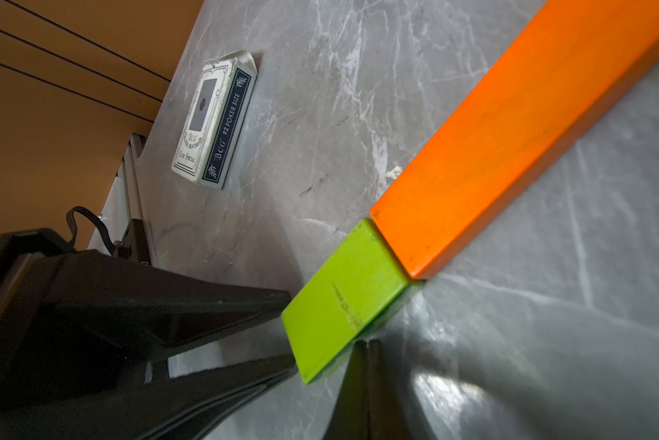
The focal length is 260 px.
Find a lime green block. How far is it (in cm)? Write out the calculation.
Location: (361, 279)
Endpoints: (314, 275), (363, 329)
Span in pixels = sqrt((363 - 314)^2 + (329 - 275)^2) = 73 px
Actual span: about 2.8 cm
Depth = focal length * actual span / span in pixels = 260 * 2.8 / 73 = 10.0 cm
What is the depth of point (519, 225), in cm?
8.0
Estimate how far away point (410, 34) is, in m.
0.122
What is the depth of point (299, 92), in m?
0.167
